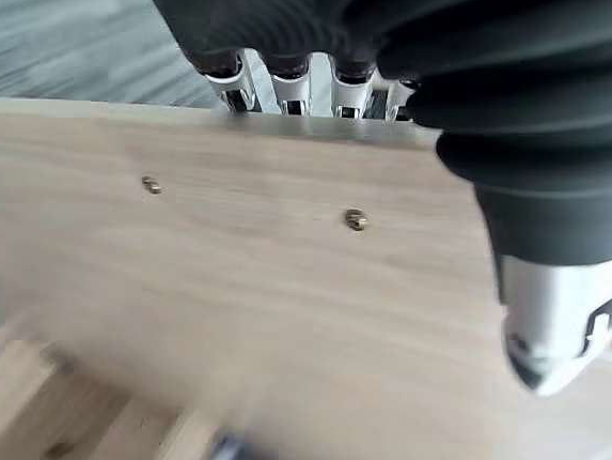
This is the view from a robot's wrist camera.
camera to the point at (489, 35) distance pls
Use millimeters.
49
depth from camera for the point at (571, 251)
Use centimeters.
5.7
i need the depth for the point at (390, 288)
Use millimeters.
153
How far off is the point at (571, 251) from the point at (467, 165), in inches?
0.9
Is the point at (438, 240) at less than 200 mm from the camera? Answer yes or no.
Yes.
